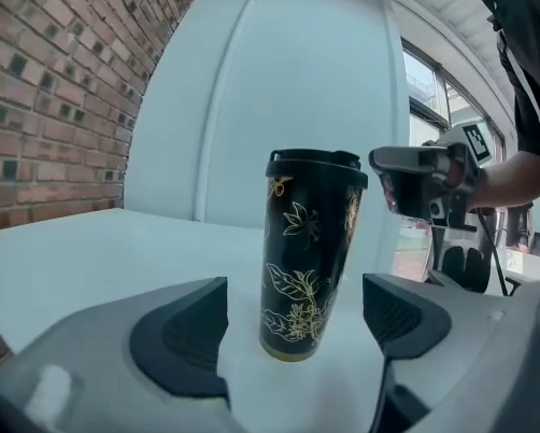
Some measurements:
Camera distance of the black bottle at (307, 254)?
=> 109 millimeters
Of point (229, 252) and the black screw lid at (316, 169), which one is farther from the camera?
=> point (229, 252)
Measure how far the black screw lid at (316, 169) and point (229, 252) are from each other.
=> 367 millimeters
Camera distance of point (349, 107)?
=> 606 millimeters
